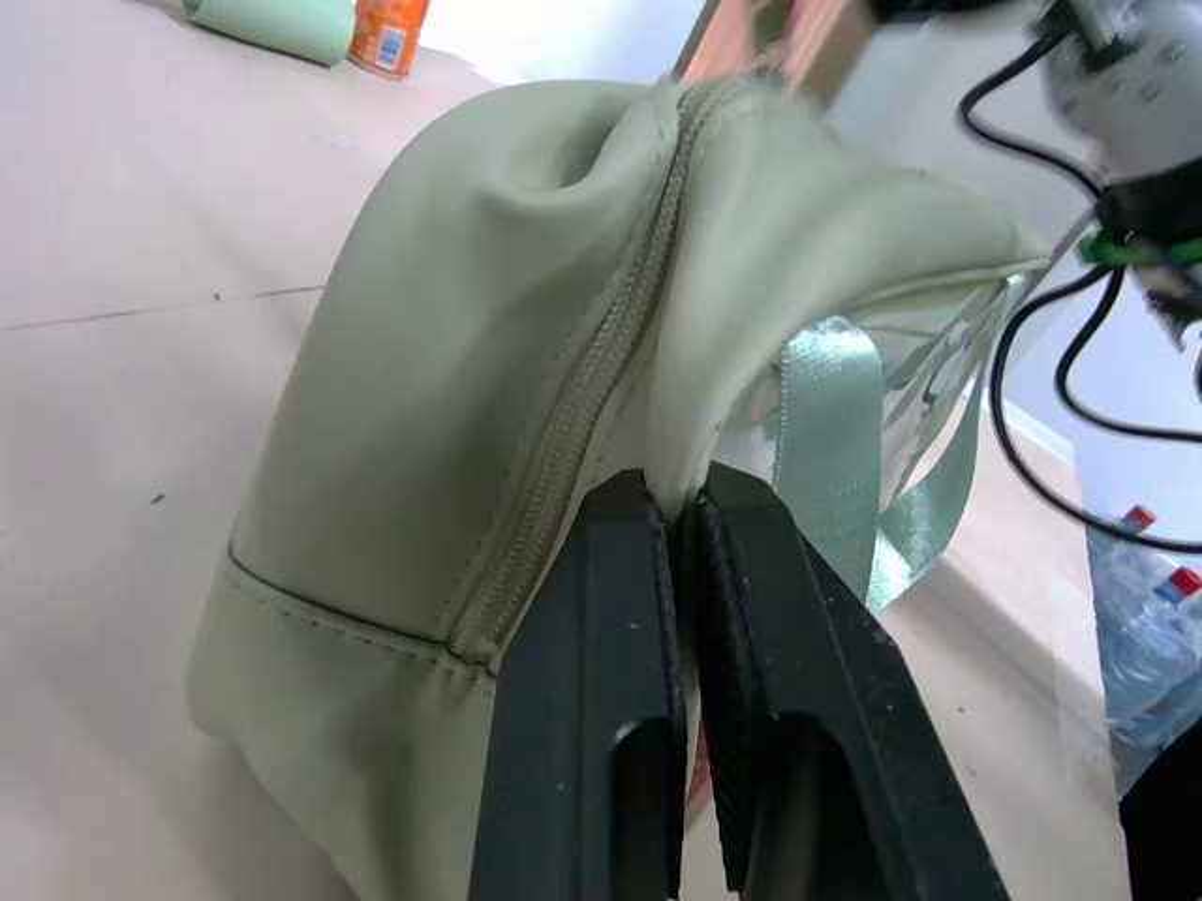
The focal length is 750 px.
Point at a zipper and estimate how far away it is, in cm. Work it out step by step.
Location: (519, 558)
Edge pixels: (474, 660), (720, 81)
Size in pixels = sqrt((720 - 474)^2 + (660 - 81)^2) = 629 px
Physical size ≈ 9.6 cm
Distance from the camera = focal length * physical size / size in pixels = 750 * 9.6 / 629 = 11.4 cm
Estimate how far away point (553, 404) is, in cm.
10.7
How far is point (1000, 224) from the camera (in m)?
0.144
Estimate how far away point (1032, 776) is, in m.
0.285
